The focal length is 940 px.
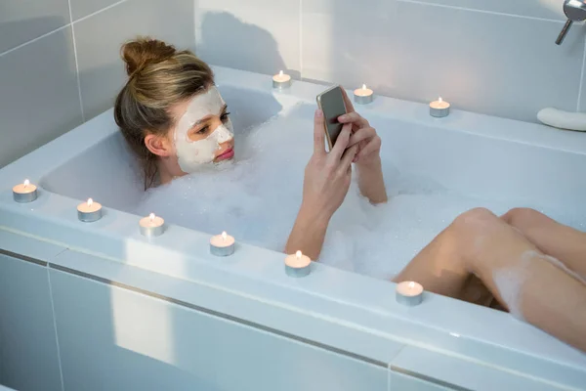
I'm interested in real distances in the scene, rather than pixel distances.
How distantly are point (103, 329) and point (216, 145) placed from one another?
1.75 feet

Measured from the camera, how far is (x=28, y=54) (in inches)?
82.2

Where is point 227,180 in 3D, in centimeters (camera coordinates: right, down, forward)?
(-16, -4, 222)

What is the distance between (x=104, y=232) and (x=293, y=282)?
0.40 metres

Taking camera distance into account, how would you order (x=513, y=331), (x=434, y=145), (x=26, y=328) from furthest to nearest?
(x=434, y=145)
(x=26, y=328)
(x=513, y=331)

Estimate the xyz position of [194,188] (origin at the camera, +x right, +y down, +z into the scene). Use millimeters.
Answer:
(-226, -17, 2176)

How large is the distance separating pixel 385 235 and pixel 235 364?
22.4 inches

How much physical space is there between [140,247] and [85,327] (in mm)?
203

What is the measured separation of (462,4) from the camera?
7.37 ft

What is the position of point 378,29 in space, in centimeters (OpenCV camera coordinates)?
(22, -42, 238)

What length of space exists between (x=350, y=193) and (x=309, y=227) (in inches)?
12.5

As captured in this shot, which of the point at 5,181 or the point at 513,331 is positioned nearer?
the point at 513,331

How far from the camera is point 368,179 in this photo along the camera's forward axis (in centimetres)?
213

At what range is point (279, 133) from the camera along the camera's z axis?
2.38 meters

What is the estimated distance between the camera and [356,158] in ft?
6.70

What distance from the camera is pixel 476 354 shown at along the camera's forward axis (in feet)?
4.85

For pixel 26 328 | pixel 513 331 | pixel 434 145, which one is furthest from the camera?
pixel 434 145

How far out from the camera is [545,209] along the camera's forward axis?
2.15 m

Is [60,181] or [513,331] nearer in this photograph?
[513,331]

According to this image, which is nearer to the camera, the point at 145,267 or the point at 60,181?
the point at 145,267

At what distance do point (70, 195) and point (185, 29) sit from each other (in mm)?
726

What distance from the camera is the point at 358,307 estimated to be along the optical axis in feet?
5.14

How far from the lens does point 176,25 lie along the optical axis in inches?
101
